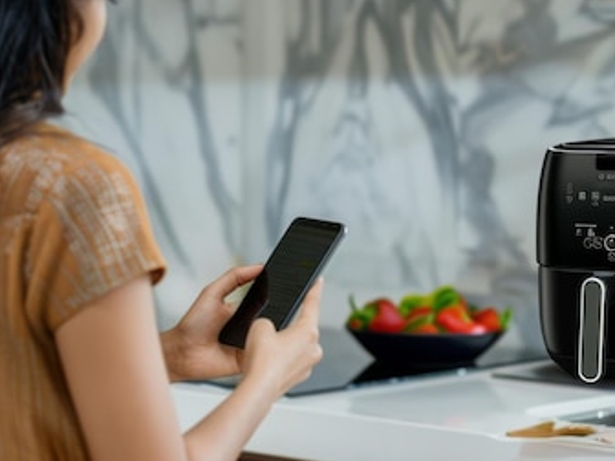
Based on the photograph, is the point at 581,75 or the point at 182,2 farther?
the point at 182,2

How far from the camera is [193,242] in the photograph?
9.83 ft

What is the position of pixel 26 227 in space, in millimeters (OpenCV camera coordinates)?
(-201, -2, 1192)

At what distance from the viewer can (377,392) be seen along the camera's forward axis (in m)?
2.07

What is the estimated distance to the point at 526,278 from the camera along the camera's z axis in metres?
2.54

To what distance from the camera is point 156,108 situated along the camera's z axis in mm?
3028

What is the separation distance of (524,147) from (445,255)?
227 mm

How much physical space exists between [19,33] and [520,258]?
1455 millimetres

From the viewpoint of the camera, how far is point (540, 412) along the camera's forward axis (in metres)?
1.94

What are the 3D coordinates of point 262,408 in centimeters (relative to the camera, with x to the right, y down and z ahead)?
(-4, 14, 131)

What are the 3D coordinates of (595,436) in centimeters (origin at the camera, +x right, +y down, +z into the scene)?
(30, 21, 175)

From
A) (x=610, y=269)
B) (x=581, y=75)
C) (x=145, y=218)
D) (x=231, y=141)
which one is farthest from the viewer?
(x=231, y=141)

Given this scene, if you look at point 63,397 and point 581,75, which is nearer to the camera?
point 63,397

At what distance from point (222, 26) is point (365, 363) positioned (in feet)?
2.69

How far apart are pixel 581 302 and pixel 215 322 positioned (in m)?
0.55

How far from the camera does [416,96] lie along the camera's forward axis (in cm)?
268

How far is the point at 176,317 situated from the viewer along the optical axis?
112 inches

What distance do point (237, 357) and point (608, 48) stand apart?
1.11 m

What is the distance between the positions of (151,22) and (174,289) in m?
0.49

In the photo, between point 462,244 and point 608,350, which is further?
point 462,244

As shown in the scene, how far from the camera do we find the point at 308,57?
9.22ft

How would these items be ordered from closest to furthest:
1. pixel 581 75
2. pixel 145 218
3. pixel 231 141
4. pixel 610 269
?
pixel 145 218, pixel 610 269, pixel 581 75, pixel 231 141

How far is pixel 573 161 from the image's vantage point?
195 centimetres
